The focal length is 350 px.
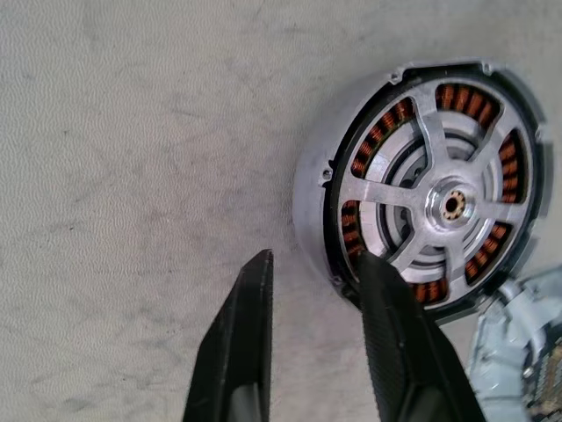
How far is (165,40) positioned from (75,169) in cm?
5.0

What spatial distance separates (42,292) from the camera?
115mm

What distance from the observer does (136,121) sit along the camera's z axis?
11.2cm

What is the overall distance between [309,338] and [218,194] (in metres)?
0.075

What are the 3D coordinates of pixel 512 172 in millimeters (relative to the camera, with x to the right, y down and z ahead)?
(91, -14, 132)

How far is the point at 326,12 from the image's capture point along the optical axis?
12.3 centimetres

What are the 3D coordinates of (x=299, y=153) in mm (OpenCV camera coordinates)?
(9, -21, 131)

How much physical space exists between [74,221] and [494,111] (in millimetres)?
146

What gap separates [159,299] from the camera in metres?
0.127

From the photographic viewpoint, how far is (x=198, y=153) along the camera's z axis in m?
0.120

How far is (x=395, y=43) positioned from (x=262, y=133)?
66mm

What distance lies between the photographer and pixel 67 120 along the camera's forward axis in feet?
0.345

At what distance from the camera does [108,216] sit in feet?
0.378

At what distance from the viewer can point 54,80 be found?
10.2 centimetres

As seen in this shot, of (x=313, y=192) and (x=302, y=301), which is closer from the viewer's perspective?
(x=313, y=192)

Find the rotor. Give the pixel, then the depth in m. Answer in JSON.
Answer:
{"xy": [439, 207], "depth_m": 0.110}
